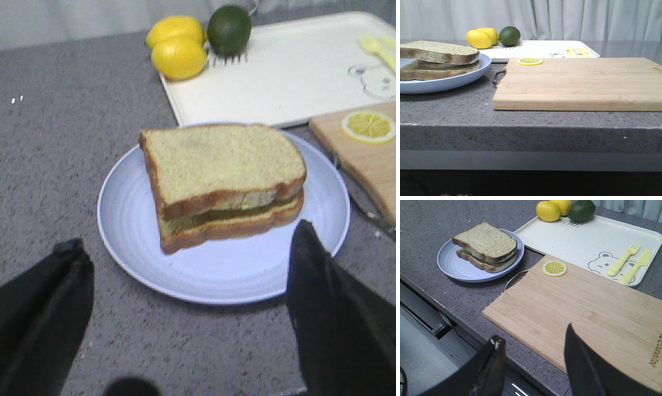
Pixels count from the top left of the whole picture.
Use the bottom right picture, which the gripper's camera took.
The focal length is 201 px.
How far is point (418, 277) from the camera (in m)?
0.517
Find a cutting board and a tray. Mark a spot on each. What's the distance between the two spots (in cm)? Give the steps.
Cutting board: at (584, 310), depth ≈ 40.3 cm
Tray: at (576, 239), depth ≈ 60.1 cm
Gap across the image ≈ 19.9 cm
Depth gap = 60.1 - 40.3 = 19.8 cm
Total distance = √(gap across the image² + depth gap²) = √(19.9² + 19.8²) = 28.1 cm
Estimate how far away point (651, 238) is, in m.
0.587
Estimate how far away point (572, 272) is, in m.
0.481
